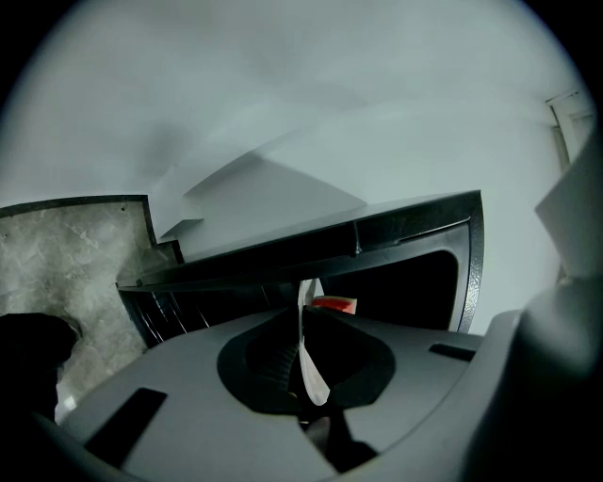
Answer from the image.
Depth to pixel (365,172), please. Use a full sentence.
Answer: Along the camera's viewing axis, pixel (365,172) is 14.9 inches out.
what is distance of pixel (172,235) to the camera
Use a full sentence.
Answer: Seen from the camera, pixel (172,235) lies at a depth of 24.4 inches.
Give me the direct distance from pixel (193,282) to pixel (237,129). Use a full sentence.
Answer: Measured point to point, pixel (193,282) and pixel (237,129) are 18.3 inches apart.
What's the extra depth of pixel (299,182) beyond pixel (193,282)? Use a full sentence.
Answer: The camera's distance to pixel (299,182) is greater than its distance to pixel (193,282) by 11.8 inches.
